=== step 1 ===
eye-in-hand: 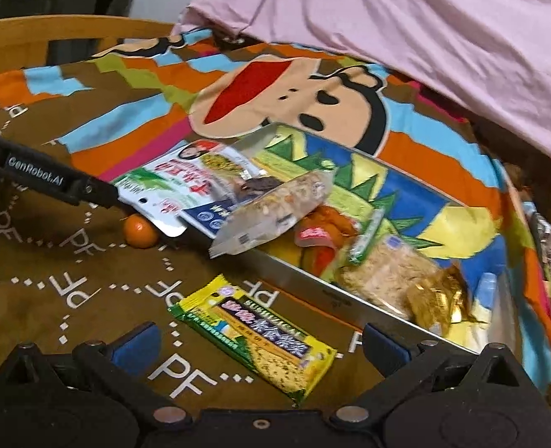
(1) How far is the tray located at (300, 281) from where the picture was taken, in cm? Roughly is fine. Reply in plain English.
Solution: It's about 24 cm away.
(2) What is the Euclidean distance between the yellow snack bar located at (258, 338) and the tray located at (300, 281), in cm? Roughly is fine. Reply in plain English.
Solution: Estimated: 6 cm.
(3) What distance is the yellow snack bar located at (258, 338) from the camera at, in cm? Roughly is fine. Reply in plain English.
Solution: 19 cm or so.
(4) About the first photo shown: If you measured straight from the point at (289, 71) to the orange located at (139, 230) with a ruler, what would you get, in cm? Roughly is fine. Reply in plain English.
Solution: 42 cm or so.
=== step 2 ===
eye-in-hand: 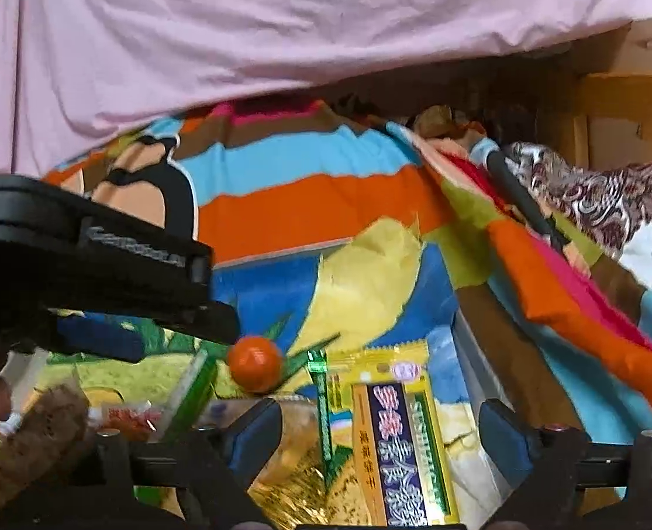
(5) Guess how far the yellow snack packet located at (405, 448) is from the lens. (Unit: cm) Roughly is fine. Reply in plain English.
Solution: Looks like 16 cm.
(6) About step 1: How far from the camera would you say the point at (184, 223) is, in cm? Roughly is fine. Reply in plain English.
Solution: I'd say 25 cm.
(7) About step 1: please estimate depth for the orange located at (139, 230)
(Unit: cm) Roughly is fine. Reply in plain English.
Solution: Maybe 24 cm.
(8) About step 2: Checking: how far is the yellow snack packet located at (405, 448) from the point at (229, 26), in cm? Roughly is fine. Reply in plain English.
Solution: Straight line: 57 cm.
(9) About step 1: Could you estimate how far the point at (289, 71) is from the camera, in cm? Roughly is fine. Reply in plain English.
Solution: It's roughly 52 cm from the lens.
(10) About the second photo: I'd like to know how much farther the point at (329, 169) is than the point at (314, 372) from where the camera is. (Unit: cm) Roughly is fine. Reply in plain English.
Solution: 23 cm behind.
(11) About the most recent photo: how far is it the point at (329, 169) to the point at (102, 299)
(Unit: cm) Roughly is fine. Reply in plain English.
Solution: Roughly 33 cm in a straight line.
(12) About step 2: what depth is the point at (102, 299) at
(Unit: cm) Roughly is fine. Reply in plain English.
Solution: I'd say 12 cm.
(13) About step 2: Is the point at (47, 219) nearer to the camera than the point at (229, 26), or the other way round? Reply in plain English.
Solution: The point at (47, 219), I think.
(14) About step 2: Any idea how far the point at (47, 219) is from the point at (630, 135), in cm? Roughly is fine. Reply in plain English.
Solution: Best guess: 52 cm.
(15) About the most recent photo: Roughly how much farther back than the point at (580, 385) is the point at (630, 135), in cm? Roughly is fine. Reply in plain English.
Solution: 21 cm farther.
